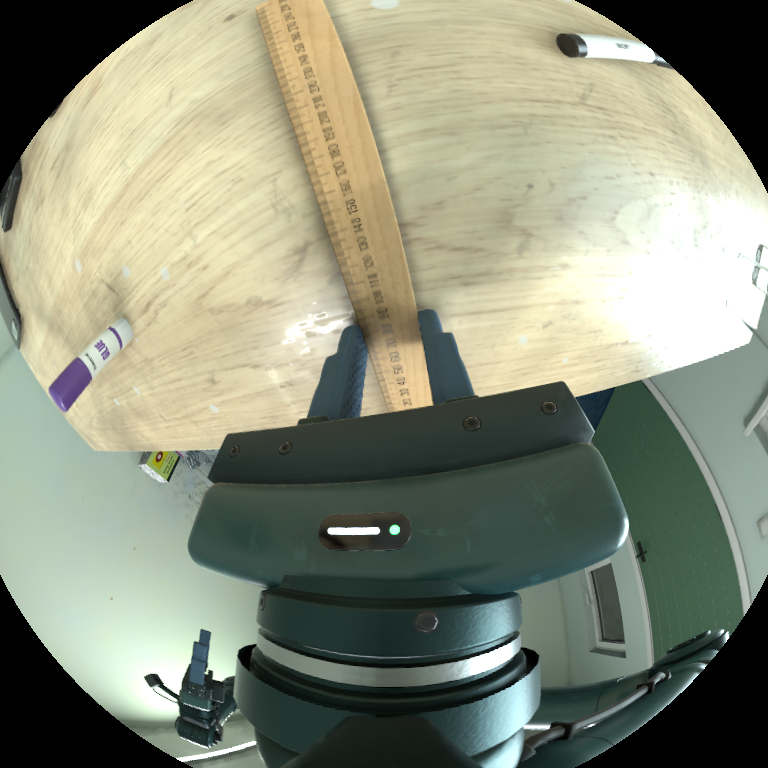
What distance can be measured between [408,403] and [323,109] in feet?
0.61

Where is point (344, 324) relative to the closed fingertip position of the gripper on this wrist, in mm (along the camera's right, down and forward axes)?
(-29, -5, 3)

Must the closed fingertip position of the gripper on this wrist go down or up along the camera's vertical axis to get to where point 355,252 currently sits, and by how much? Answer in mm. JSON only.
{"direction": "up", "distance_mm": 35}

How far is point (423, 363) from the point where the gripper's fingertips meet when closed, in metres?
0.03

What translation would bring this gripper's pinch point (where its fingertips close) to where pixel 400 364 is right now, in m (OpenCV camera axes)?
(0.006, 0.019, 0.012)

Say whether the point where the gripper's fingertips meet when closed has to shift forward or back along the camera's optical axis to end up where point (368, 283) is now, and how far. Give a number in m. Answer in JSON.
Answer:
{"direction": "back", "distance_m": 0.022}

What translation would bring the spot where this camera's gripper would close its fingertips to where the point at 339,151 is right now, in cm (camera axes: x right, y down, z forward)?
(-2.5, -7.4, -6.7)

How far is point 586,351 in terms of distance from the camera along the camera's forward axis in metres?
0.16

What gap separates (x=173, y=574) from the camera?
1067mm

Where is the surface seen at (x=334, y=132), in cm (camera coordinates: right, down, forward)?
(-2.2, -11.3, 7.5)

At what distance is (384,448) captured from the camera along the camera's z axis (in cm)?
6.0

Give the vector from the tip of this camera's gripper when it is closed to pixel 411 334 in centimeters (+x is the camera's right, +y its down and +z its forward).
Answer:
(1.1, 0.2, -0.2)

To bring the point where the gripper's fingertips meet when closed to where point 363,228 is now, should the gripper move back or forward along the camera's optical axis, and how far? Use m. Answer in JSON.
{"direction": "back", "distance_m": 0.041}

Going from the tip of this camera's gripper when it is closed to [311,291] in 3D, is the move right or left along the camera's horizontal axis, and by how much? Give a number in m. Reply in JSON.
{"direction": "left", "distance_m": 0.046}

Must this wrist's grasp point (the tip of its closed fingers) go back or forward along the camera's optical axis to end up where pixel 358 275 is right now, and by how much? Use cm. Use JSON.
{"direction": "back", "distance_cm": 2.5}

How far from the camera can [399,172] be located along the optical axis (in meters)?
0.10

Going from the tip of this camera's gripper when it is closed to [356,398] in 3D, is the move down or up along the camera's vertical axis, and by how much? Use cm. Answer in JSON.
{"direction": "down", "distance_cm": 3.7}

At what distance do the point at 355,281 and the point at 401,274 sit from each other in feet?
0.08

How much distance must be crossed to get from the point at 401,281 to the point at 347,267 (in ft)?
0.09

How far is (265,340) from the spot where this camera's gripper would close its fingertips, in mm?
85
